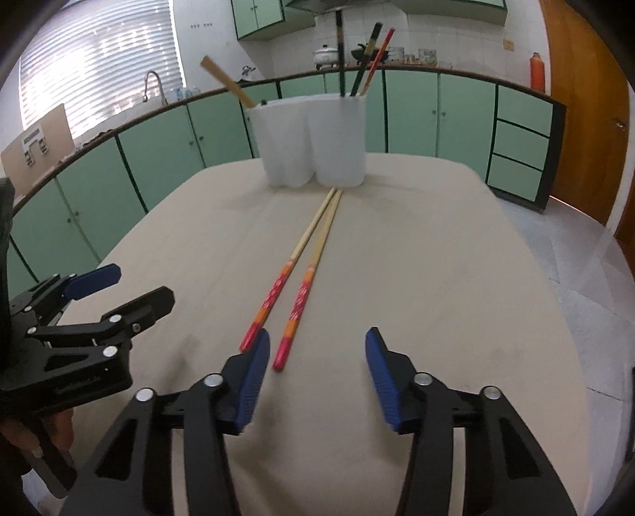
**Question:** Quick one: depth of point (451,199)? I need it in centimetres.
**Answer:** Estimated at 26.3 cm.

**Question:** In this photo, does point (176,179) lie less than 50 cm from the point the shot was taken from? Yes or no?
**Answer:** No

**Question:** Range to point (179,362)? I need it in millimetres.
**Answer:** Approximately 146 mm.

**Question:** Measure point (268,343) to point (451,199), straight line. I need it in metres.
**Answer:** ~0.271 m

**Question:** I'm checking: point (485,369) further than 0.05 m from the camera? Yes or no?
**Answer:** Yes

